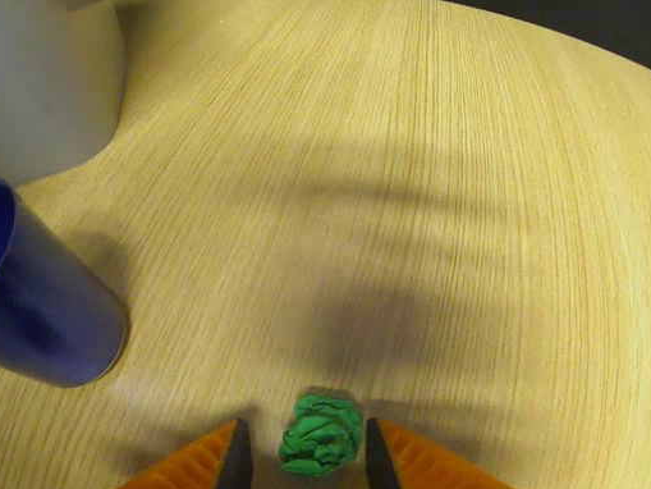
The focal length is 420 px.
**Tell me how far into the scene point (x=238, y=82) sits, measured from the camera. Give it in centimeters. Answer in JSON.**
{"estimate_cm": 28.0}

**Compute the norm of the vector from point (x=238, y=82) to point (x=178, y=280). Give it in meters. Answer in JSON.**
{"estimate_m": 0.181}

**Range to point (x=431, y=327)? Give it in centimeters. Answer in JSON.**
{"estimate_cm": 17.9}

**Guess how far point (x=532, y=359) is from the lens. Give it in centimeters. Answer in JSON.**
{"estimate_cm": 17.0}

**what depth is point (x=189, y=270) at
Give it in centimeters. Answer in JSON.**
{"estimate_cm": 19.2}

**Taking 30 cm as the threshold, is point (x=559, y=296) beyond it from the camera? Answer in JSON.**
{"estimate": false}

